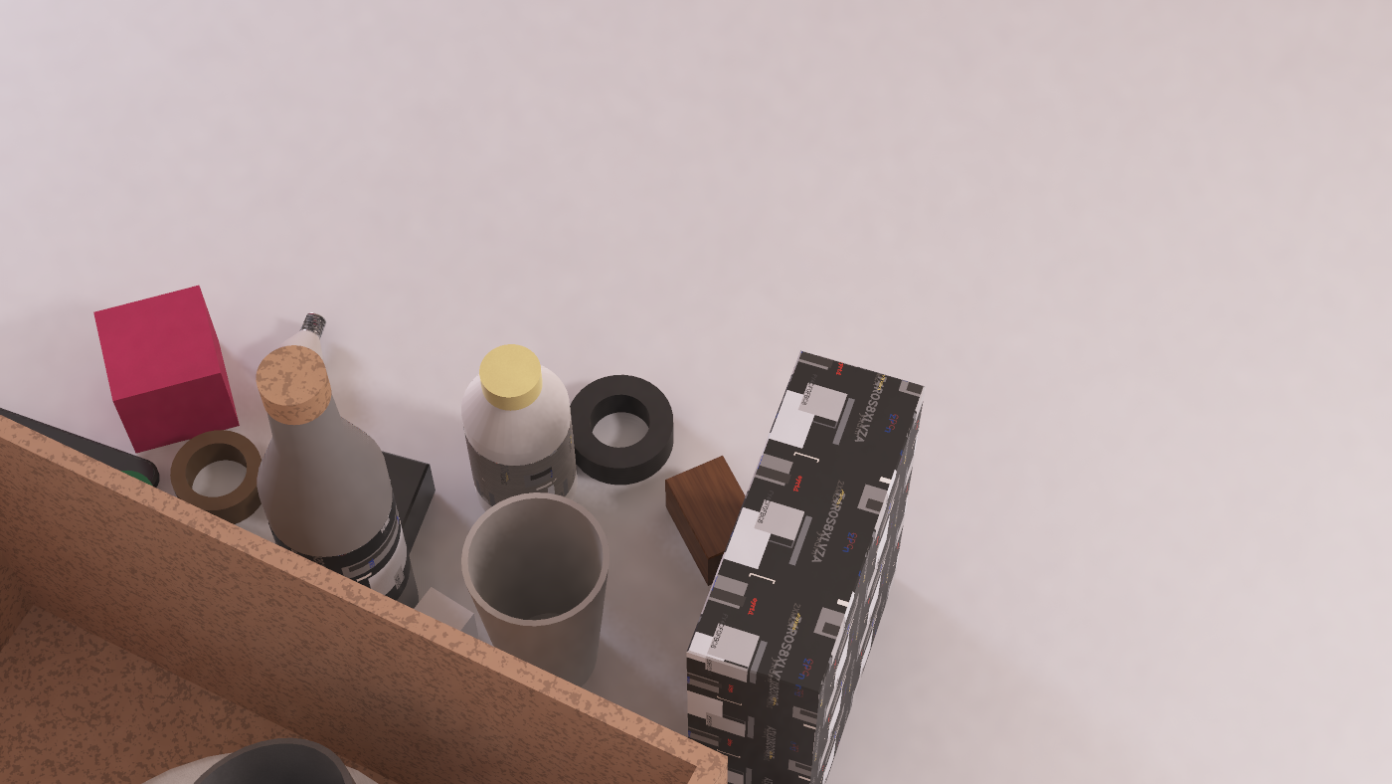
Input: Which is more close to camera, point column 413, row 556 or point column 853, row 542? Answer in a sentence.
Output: Between point column 853, row 542 and point column 413, row 556, the nearer to the camera turns out to be point column 853, row 542.
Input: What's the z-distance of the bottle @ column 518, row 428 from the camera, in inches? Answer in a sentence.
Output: The z-distance from the camera to the bottle @ column 518, row 428 is 45.2 inches.
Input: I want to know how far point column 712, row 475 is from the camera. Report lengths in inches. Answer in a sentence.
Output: Point column 712, row 475 is at a depth of 47.4 inches.
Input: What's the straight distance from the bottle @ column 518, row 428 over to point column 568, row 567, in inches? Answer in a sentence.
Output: The estimated distance from point column 568, row 567 to the bottle @ column 518, row 428 is 2.9 inches.
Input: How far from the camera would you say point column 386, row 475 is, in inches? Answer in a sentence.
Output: The image puts point column 386, row 475 at a depth of 42.7 inches.
